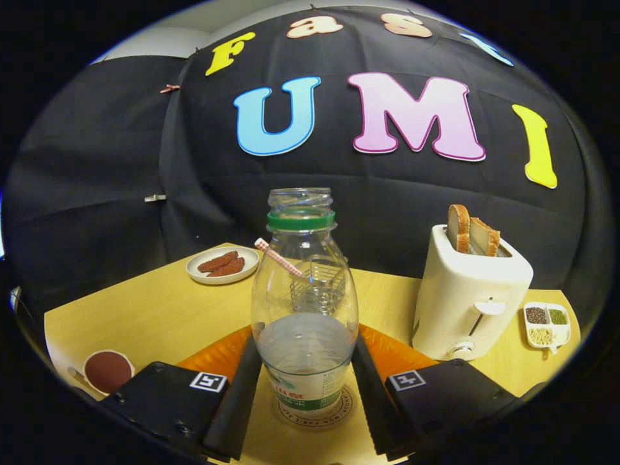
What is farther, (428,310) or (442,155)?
(442,155)

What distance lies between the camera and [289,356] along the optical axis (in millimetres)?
88

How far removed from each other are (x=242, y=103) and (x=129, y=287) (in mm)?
802

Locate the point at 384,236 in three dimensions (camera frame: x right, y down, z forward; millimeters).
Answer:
(192, 9, 523)

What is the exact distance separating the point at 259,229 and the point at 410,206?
482mm

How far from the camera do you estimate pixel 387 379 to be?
0.209 ft

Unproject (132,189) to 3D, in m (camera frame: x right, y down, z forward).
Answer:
(-0.851, -0.250, 0.728)

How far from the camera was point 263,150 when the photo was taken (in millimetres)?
618

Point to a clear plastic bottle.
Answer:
(305,290)

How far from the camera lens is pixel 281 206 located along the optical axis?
89 mm

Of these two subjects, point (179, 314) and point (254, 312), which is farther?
point (179, 314)

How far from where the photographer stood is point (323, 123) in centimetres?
51.2

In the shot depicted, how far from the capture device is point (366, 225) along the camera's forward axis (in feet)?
1.765

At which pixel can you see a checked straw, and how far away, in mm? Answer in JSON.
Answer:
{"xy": [274, 256], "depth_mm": 93}

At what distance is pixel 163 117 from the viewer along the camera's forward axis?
76.5 cm

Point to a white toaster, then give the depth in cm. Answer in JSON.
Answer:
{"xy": [470, 303], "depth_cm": 15.1}

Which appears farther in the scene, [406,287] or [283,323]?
[406,287]

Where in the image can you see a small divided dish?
[546,324]

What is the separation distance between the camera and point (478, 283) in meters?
0.145

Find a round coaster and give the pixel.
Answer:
[345, 408]

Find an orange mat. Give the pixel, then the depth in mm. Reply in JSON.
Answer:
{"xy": [218, 355], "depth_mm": 89}

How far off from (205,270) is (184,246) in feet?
1.843

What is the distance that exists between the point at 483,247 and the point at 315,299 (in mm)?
245
